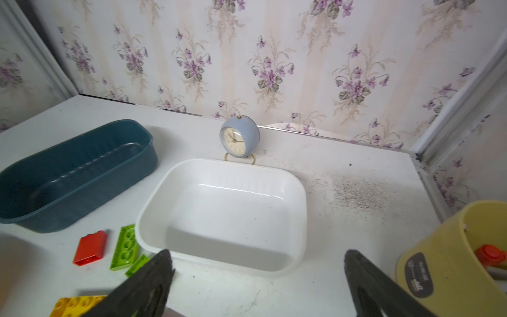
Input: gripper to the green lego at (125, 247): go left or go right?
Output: left
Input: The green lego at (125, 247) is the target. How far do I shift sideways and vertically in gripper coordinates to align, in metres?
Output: left 0.210m / down 0.163m
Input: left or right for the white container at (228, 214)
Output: left
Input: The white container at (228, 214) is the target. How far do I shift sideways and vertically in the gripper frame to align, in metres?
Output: left 0.050m / down 0.150m
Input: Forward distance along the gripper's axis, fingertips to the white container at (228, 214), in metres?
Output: 0.189m
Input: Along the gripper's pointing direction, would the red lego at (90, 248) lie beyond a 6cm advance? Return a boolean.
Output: true
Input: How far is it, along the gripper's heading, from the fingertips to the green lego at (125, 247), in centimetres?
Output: 13.5cm
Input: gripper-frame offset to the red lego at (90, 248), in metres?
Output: left 0.259m / down 0.159m / forward 0.130m
